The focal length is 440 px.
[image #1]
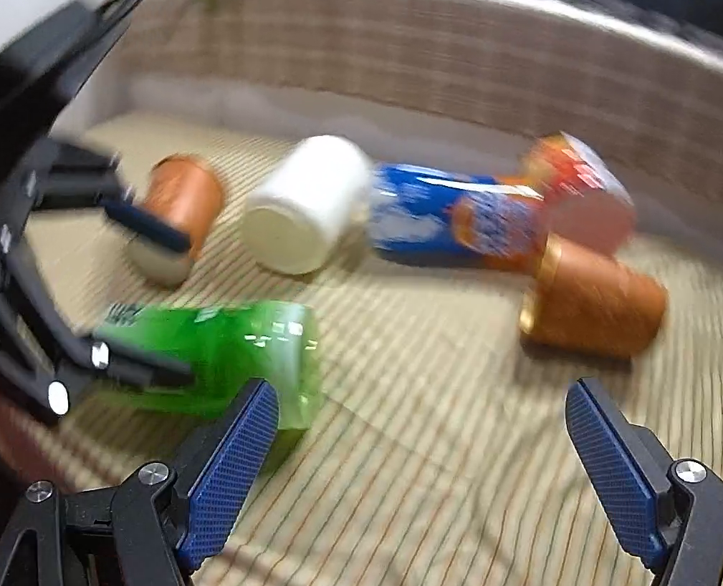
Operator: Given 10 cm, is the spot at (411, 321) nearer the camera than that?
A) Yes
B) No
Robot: B
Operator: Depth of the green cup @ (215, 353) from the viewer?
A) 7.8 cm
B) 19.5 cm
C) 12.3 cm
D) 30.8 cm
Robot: B
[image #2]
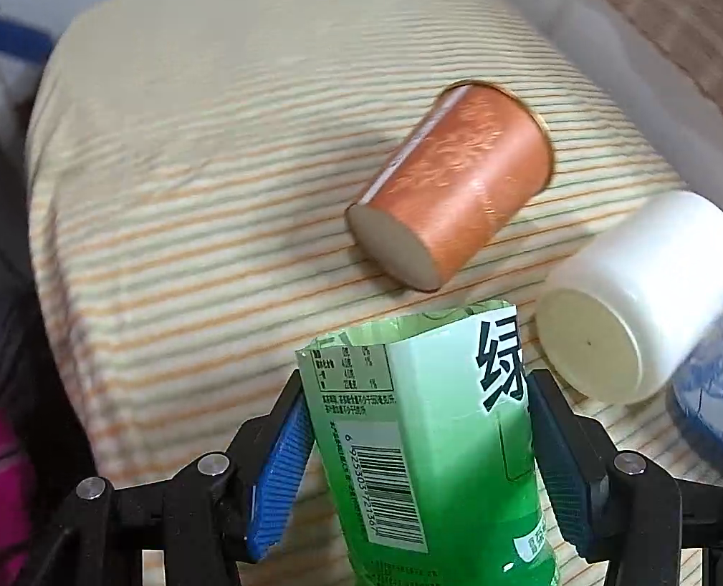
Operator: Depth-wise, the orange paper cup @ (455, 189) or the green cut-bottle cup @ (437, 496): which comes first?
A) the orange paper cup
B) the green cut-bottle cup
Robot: B
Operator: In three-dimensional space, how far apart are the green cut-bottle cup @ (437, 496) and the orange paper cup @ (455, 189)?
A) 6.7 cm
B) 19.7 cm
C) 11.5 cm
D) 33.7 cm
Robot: C
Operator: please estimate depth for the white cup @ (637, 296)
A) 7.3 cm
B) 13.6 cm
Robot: B
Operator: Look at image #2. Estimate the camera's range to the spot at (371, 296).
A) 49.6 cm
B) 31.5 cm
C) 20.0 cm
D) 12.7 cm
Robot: C
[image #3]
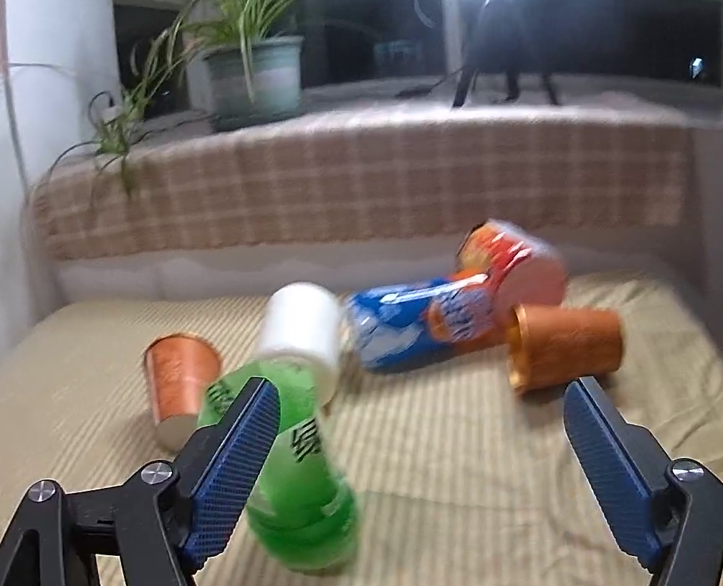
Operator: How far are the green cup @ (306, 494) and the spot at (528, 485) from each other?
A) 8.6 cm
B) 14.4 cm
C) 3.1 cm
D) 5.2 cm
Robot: B
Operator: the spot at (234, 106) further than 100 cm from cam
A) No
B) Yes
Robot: A
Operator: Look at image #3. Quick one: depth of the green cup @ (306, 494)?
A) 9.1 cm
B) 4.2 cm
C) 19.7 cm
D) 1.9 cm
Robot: C
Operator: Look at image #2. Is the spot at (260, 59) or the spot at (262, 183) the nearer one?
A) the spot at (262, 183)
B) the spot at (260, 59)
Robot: A
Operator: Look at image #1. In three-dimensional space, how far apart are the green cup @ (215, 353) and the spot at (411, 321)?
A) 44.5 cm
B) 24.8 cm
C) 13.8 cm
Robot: C
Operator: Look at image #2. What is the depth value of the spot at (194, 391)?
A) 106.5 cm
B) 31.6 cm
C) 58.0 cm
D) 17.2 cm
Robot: D
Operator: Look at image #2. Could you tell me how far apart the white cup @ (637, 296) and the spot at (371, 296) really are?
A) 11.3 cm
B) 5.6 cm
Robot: A
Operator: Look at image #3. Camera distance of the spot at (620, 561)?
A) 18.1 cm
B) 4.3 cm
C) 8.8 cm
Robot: A
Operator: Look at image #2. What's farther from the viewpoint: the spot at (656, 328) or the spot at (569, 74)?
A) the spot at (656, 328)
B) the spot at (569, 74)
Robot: B
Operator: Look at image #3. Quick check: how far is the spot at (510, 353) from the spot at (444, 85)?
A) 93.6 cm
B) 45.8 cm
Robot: A
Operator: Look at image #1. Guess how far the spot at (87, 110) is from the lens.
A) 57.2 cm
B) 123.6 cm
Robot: A
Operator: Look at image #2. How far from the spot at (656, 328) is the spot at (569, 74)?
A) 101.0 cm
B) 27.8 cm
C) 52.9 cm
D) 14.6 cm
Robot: B
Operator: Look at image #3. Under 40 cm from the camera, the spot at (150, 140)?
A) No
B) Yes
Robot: A
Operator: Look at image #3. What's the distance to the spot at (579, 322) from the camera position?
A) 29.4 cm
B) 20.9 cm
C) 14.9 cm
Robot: A
